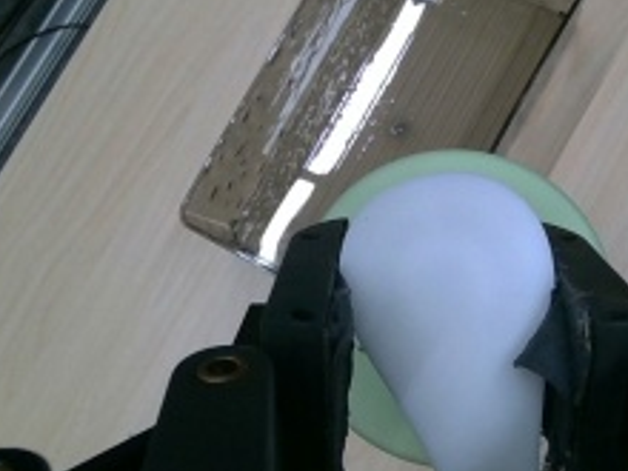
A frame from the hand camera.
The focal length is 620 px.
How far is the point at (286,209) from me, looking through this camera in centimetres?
45.8 cm
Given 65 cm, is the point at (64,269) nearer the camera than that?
Yep
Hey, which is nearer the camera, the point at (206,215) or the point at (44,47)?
The point at (206,215)
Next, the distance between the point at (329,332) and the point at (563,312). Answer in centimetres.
3.5 cm
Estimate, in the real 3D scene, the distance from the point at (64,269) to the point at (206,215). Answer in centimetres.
14.9 cm
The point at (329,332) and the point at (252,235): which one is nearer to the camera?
The point at (329,332)
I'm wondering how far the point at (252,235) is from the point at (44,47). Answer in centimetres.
102.1 cm
